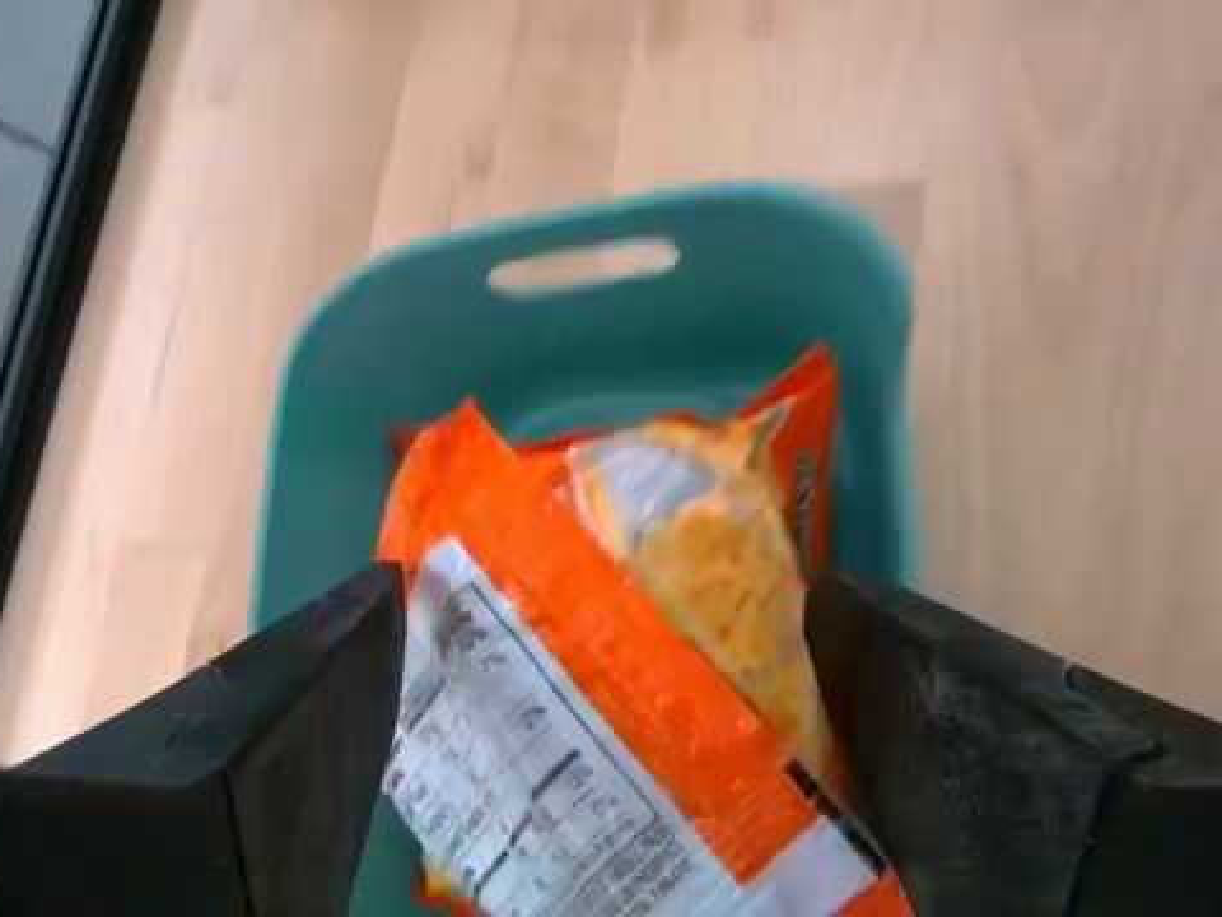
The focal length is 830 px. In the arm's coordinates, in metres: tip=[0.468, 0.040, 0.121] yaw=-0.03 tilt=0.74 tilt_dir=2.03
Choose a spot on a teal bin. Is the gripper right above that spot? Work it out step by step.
Teal bin: pixel (642, 345)
Where the gripper would land: (763, 661)
Error right in the picture: about -0.021 m
Error up in the picture: about 0.082 m
Picture right, in the arm's axes = (cos(yaw), sin(yaw)) = (cos(-0.03), sin(-0.03)) = (1.000, -0.030)
Picture up, in the arm's axes = (-sin(yaw), cos(yaw)) = (0.030, 1.000)
Move = error right * picture right + error up * picture up = -0.021 * (1.000, -0.030) + 0.082 * (0.030, 1.000) = (-0.019, 0.083) m
New position = tip + move = (0.468, 0.040) + (-0.019, 0.083) = (0.449, 0.123) m
Length of the move = sqrt((-0.019)^2 + 0.083^2) = 0.085 m
Lined up (within 0.02 m)? 0.085 >= 0.02, so no
